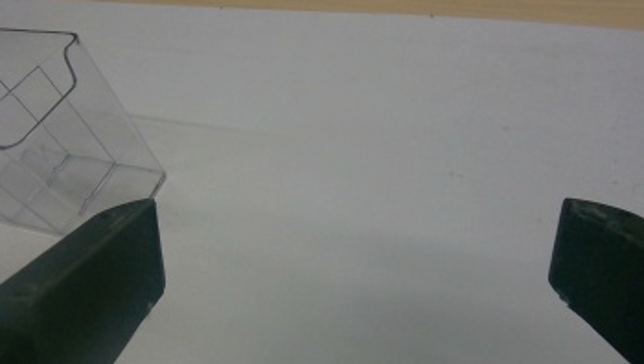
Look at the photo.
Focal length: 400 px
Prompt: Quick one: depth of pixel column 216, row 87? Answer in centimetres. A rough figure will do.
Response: 31

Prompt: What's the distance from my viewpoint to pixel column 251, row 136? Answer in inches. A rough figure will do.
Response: 11

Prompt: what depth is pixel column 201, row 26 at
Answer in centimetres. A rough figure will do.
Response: 37

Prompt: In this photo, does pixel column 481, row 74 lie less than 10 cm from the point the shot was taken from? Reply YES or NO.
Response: NO

